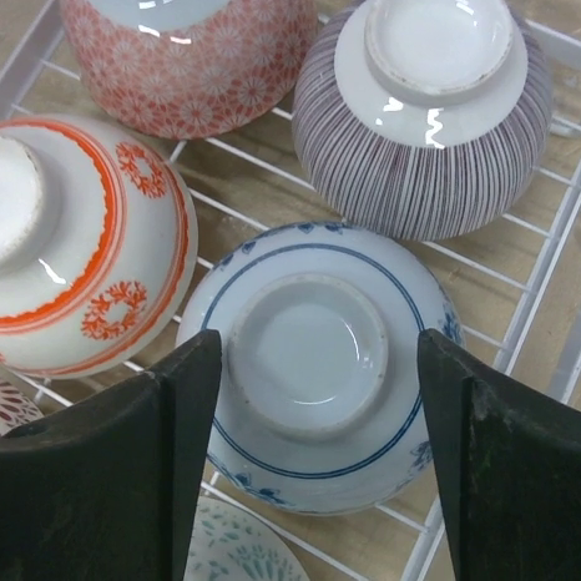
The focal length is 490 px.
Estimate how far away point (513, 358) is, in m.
0.189
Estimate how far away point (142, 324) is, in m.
0.193
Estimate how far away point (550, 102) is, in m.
0.189
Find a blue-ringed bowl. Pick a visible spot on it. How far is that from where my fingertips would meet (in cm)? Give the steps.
Where the fingertips would meet: pixel (318, 340), depth ≈ 15.0 cm
Blue-ringed bowl: pixel (314, 358), depth ≈ 15.0 cm
Forward = object depth - fingertip depth = 15.0 - 15.0 = 0.0 cm
Right of the fingertips ≈ -0.1 cm
Down from the fingertips ≈ 0.5 cm
Distance = √(forward² + right² + down²) = √(0.0² + (-0.1)² + 0.5²) = 0.5 cm
